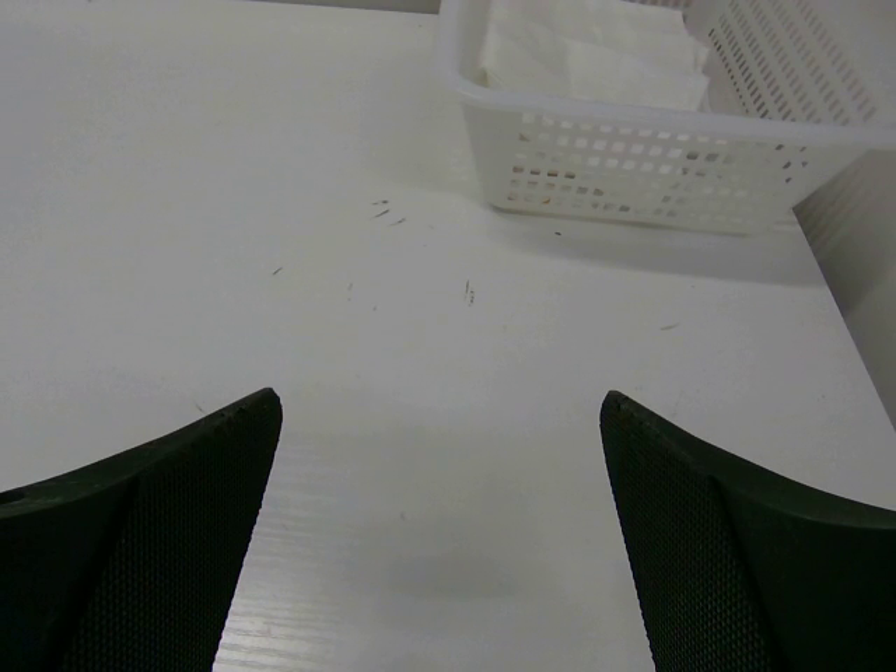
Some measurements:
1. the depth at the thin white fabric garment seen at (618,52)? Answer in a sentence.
The thin white fabric garment is at a depth of 47.2 cm.
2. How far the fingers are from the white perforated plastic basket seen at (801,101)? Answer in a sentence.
The gap between the jaw tips and the white perforated plastic basket is about 37.2 cm.
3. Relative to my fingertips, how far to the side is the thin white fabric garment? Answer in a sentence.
Laterally, the thin white fabric garment lies away from the gripper tips by 13.9 cm right.
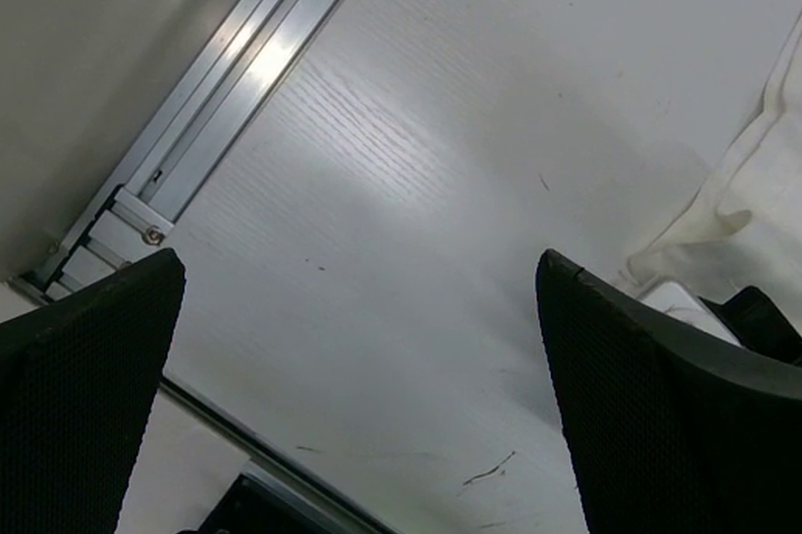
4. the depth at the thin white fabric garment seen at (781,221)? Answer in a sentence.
The thin white fabric garment is at a depth of 41.4 cm.
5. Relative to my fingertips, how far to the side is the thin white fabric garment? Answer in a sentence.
Laterally, the thin white fabric garment lies away from the gripper tips by 28.0 cm right.
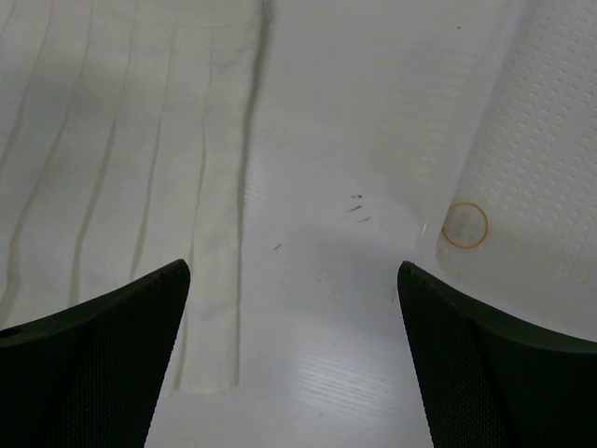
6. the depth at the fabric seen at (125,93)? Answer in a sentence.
The fabric seen at (125,93) is at a depth of 32.6 cm.
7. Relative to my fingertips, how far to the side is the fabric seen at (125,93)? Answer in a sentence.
Laterally, the fabric seen at (125,93) lies away from the gripper tips by 15.9 cm left.
